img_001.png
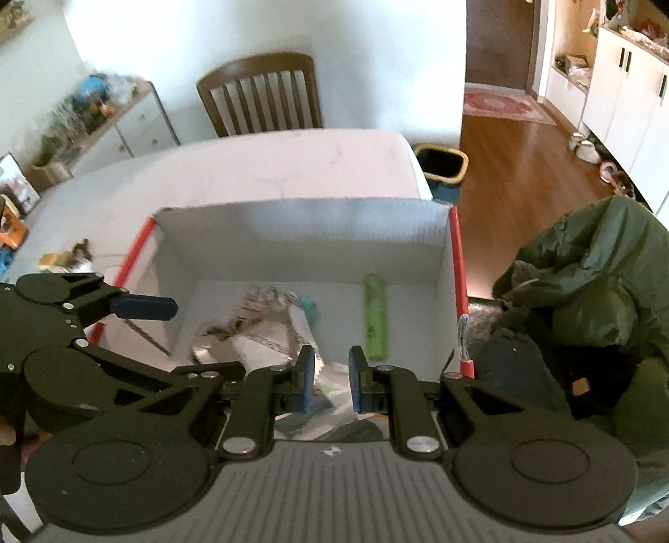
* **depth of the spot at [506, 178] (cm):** 148
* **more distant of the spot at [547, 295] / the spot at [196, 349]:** spot at [547, 295]
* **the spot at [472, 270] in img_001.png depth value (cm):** 118
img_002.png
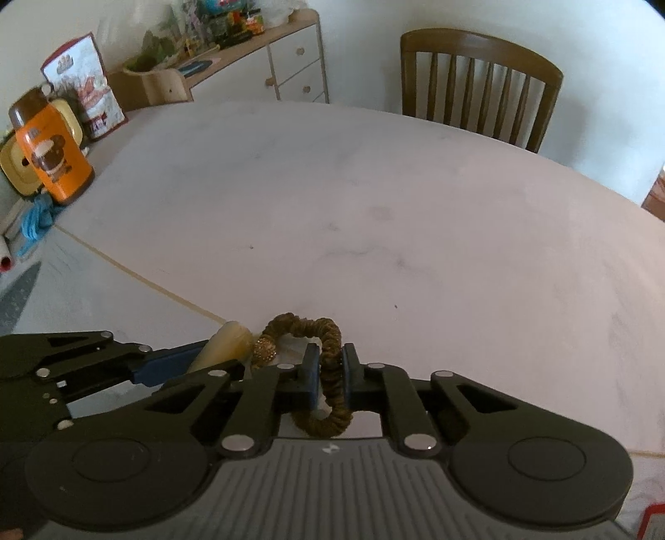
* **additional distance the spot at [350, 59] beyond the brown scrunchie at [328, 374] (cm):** 72
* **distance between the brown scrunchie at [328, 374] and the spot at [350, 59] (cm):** 106
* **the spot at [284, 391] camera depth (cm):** 9
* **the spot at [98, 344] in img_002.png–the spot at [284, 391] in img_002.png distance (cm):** 12
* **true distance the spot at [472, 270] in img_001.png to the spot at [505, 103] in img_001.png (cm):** 180
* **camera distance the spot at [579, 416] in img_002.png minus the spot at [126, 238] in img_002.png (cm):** -13
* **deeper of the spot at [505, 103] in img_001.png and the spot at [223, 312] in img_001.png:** spot at [505, 103] in img_001.png
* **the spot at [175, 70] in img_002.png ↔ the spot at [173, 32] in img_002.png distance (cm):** 34
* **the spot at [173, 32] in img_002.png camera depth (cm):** 56
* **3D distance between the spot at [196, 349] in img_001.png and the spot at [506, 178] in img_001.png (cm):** 175
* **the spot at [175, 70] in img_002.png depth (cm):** 43
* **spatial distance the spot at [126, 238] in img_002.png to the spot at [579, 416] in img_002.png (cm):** 42
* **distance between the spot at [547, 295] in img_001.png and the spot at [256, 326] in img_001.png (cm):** 51
